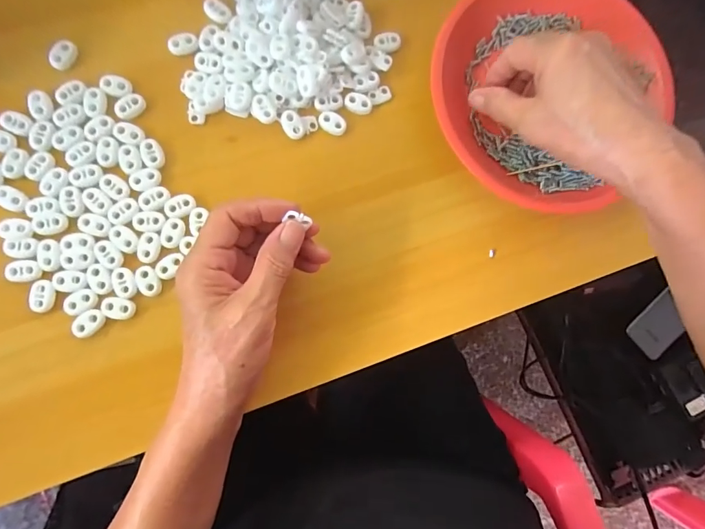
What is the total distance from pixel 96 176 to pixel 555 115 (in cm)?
31.8

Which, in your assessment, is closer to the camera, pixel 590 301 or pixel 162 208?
pixel 162 208

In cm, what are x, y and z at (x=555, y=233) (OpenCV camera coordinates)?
(16.2, -2.4, 33.5)

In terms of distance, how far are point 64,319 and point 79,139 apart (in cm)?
12.9

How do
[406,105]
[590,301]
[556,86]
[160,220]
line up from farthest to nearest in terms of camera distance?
[590,301]
[406,105]
[160,220]
[556,86]

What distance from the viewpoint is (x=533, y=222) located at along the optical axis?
0.334 m

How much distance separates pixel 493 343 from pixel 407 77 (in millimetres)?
666

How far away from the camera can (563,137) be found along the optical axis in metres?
0.269

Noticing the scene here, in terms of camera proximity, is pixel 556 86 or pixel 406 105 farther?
pixel 406 105

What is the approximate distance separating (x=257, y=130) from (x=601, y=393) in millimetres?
514

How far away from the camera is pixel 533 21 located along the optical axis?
0.355m

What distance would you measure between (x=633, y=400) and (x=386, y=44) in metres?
0.512

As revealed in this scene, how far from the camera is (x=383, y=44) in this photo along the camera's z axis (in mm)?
340

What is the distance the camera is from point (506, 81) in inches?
12.68

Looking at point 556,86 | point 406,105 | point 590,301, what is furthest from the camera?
point 590,301

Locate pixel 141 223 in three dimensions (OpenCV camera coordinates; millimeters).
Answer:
(-153, -30, 305)

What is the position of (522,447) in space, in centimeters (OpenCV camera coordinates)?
(17.8, 19.1, 44.1)

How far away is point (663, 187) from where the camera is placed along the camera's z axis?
243 millimetres

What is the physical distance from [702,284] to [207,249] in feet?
0.993

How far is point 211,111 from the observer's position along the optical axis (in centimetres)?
31.9

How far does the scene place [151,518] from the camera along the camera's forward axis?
25.2 cm

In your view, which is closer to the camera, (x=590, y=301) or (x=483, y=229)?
(x=483, y=229)

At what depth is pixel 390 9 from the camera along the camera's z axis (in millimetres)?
346
